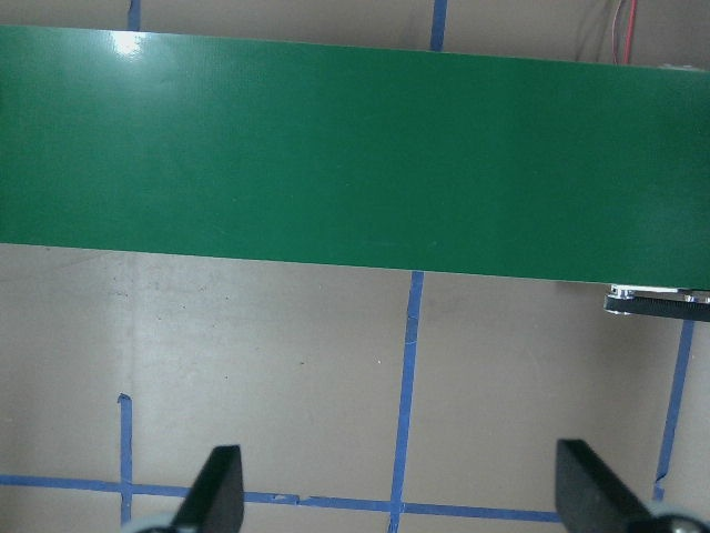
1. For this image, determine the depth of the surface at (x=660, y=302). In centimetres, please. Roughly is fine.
I'd say 38 cm.
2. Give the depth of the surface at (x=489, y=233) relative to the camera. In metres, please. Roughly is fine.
Its depth is about 0.35 m.
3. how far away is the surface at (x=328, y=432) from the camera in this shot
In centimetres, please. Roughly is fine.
About 45 cm from the camera.
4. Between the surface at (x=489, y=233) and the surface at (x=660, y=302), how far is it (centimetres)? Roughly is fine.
Looks like 14 cm.
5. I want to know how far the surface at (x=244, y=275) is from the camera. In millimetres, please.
The depth is 432 mm.
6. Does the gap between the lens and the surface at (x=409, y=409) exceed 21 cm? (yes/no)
Yes
